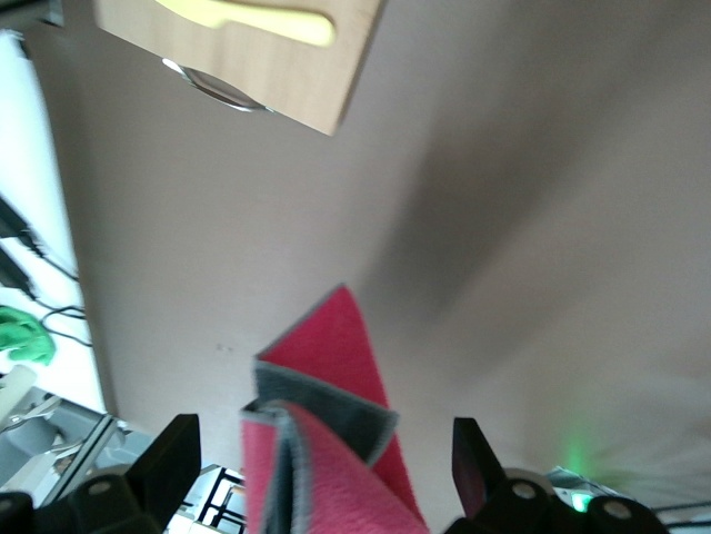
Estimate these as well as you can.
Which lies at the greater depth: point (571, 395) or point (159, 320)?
point (159, 320)

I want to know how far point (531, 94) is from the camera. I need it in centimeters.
35.5 cm

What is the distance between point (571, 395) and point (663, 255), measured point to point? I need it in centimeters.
26.6 cm

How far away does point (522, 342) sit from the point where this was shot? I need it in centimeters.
55.7 cm

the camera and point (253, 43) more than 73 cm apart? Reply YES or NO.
NO

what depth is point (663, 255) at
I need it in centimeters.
42.2 cm

